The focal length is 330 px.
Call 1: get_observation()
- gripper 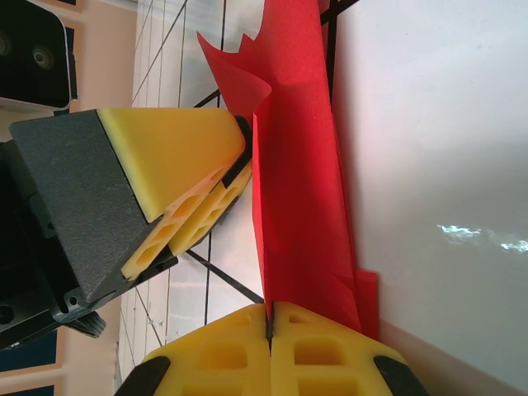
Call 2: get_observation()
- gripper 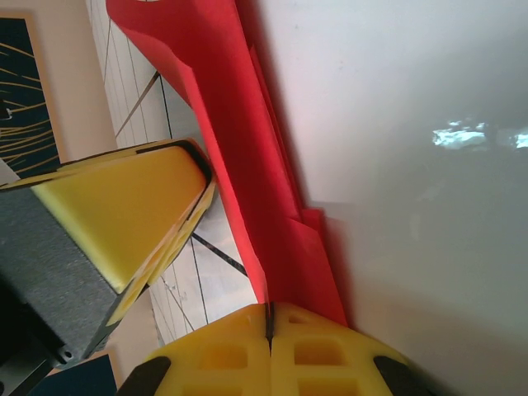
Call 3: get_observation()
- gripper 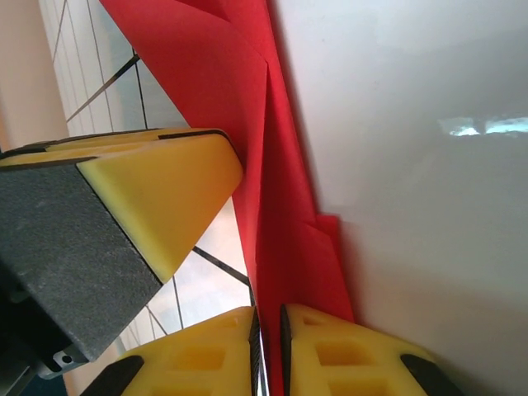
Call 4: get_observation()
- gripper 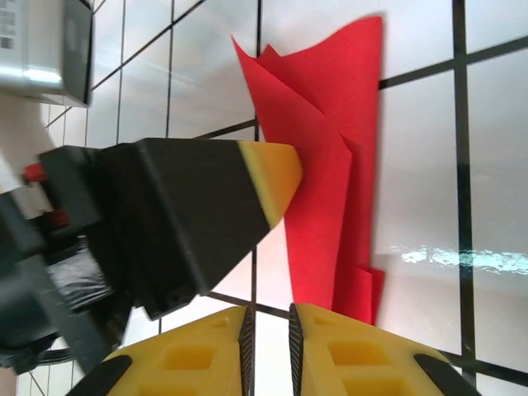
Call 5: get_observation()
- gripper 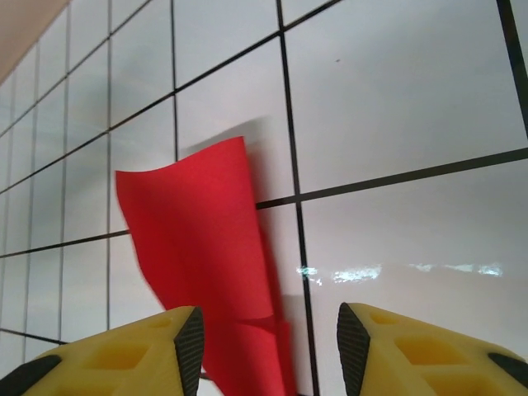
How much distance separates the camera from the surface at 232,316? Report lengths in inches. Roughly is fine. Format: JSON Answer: {"value_in": 7}
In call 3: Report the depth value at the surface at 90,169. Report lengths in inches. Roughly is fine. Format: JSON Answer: {"value_in": 3}
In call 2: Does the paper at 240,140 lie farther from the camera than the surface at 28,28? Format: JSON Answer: {"value": false}
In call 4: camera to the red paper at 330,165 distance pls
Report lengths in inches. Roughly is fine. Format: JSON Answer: {"value_in": 6}
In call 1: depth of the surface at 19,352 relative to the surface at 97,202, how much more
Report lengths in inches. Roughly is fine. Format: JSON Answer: {"value_in": 20}
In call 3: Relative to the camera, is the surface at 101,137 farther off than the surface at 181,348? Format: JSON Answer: {"value": true}
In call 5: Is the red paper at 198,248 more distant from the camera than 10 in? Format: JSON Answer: {"value": false}
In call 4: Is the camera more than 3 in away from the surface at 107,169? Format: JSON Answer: {"value": true}
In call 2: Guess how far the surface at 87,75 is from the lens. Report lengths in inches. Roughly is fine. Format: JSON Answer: {"value_in": 25}
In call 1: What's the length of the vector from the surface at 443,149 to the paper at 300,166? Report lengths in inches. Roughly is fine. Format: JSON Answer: {"value_in": 2}
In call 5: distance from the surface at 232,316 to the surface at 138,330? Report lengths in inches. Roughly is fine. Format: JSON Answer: {"value_in": 5}
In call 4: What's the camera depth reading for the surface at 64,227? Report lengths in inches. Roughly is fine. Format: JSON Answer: {"value_in": 4}
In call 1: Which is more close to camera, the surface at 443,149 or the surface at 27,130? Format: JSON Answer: {"value": "surface at 443,149"}
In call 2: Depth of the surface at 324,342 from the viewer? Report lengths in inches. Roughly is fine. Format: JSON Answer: {"value_in": 3}
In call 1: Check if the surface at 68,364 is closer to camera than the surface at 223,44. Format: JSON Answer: {"value": false}
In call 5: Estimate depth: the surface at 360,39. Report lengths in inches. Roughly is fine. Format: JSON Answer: {"value_in": 6}
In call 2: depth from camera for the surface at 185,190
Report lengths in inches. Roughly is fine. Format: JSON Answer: {"value_in": 4}
